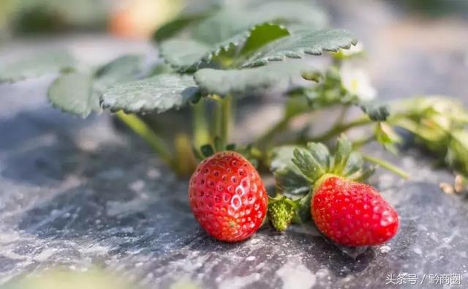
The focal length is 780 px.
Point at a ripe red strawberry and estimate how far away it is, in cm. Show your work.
Location: (333, 196)
Endpoints: (283, 167), (395, 233)
Apparent span = sqrt((395 - 283)**2 + (233 - 167)**2) = 130 px
True span ~ 4.8 cm
Distance from the camera = focal length * true span / apparent span = 780 * 4.8 / 130 = 28.8 cm
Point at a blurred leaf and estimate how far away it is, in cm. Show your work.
Location: (248, 77)
Endpoints: (198, 85), (312, 69)
Apparent span = sqrt((312 - 198)**2 + (85 - 69)**2) = 115 px
True span ~ 3.8 cm
Distance from the camera = focal length * true span / apparent span = 780 * 3.8 / 115 = 25.8 cm
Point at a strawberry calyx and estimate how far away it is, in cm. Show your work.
Location: (312, 178)
Endpoints: (268, 214), (352, 147)
Apparent span = sqrt((352 - 268)**2 + (214 - 147)**2) = 107 px
True span ~ 4.0 cm
Distance from the camera = focal length * true span / apparent span = 780 * 4.0 / 107 = 29.2 cm
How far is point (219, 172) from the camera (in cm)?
27.9
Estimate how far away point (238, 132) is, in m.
0.399
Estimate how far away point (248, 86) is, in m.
0.249
